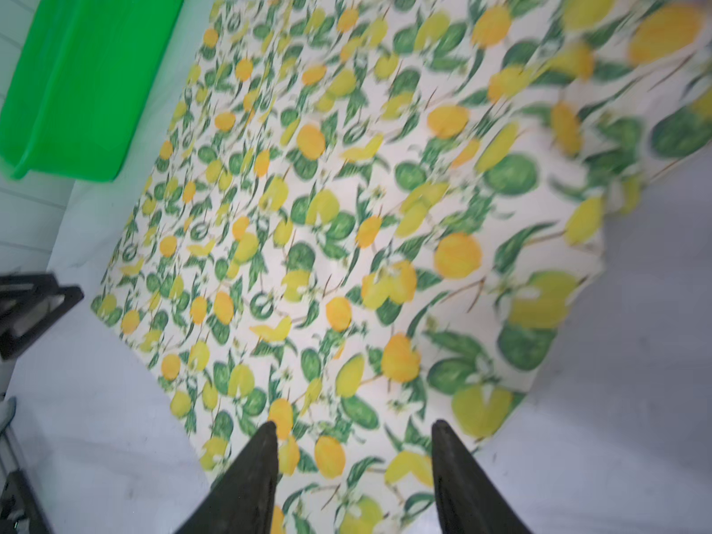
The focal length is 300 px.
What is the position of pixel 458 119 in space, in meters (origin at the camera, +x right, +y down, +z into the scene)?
(0.063, -0.085, 0.182)

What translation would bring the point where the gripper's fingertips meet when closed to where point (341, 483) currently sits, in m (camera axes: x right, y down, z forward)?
(-0.007, 0.072, 0.085)

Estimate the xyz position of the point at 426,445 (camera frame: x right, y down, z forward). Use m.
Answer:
(0.038, 0.090, 0.161)

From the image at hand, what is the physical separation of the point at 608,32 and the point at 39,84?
2.417 feet

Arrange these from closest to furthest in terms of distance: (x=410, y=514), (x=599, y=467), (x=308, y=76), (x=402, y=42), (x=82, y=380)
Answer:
(x=599, y=467), (x=410, y=514), (x=402, y=42), (x=308, y=76), (x=82, y=380)

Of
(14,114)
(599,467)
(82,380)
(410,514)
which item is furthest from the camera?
(14,114)

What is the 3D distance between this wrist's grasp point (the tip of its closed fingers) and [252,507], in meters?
0.033

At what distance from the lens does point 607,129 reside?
145 millimetres

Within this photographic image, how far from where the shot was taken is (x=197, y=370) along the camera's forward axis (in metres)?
0.264

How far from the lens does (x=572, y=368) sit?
14.1 cm

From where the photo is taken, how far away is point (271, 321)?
0.229m

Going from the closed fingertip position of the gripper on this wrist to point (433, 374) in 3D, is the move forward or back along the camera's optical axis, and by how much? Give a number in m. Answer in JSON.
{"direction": "forward", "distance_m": 0.069}

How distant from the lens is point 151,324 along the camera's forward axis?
0.313 m

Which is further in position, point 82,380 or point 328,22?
point 82,380

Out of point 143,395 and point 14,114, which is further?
point 14,114

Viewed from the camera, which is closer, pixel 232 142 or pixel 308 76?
pixel 308 76

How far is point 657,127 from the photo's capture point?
0.136m

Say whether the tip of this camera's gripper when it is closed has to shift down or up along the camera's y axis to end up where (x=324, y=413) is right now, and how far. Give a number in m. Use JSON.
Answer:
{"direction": "down", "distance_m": 0.039}

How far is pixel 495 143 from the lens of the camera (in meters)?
0.166

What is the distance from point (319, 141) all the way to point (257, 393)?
7.42 inches

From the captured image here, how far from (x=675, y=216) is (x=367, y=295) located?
0.152 meters

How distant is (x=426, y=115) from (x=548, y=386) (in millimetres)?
161

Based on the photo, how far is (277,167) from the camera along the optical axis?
255mm

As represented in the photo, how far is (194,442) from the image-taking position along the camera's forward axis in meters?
0.252

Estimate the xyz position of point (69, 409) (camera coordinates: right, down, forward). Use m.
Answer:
(-0.364, 0.169, 0.376)

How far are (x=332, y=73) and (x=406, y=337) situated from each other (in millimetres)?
206

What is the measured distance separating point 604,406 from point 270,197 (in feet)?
0.805
